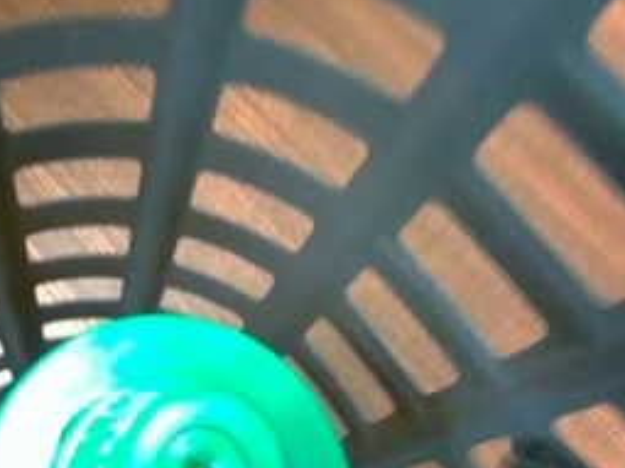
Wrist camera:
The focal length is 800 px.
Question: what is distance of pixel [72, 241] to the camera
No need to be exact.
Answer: It's about 0.15 m away.

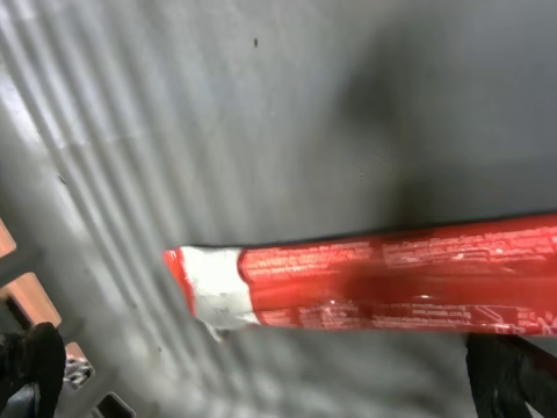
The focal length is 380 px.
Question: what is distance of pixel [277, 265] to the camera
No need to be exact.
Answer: It's about 0.11 m away.

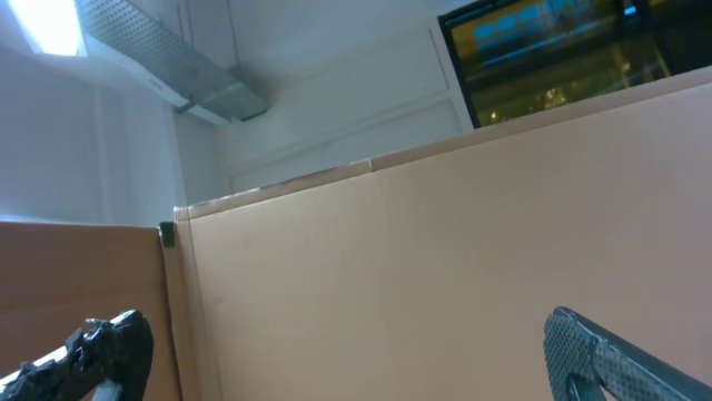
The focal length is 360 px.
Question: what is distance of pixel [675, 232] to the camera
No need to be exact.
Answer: It's about 0.67 m away.

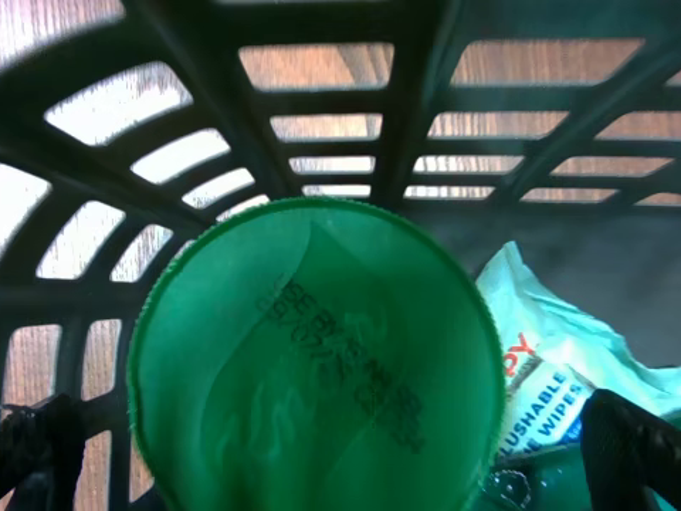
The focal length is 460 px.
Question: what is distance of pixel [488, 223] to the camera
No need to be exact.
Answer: It's about 0.16 m away.

